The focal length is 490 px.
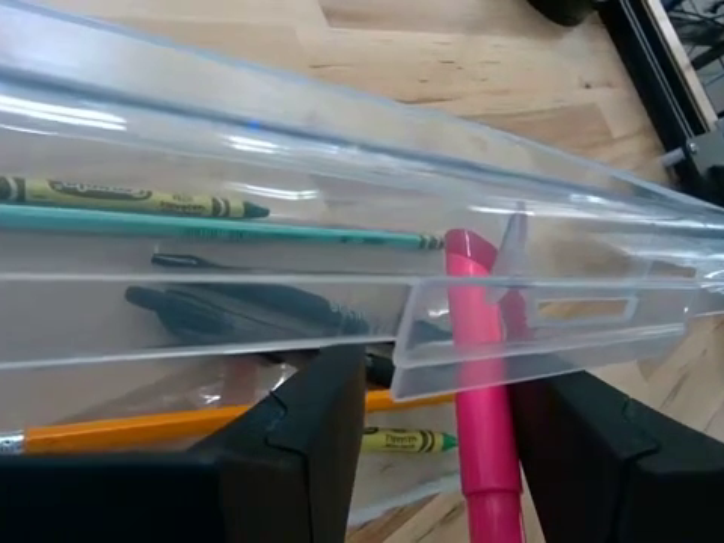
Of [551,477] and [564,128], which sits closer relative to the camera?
[551,477]

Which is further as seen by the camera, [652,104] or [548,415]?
[652,104]

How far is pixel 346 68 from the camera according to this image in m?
0.248

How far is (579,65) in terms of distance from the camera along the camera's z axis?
0.389m

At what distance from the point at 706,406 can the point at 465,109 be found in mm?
276

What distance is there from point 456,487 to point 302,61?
8.15 inches

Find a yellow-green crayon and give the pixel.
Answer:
(107, 198)

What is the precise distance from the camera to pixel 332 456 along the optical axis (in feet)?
0.235

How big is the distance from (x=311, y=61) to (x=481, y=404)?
0.199 metres

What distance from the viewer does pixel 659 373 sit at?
31.6 centimetres

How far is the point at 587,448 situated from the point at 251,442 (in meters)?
0.045

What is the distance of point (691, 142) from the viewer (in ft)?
1.342

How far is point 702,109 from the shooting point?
469mm

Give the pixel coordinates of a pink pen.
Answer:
[481, 394]

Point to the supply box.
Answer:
(303,181)

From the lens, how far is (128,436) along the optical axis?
150 millimetres

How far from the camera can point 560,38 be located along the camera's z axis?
0.385 m

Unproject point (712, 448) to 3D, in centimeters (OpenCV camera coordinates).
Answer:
(4.3, 2.2, 5.7)

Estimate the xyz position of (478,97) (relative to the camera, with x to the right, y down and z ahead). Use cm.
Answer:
(7.3, -10.9, 30.1)

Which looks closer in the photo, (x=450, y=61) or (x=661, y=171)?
(x=450, y=61)
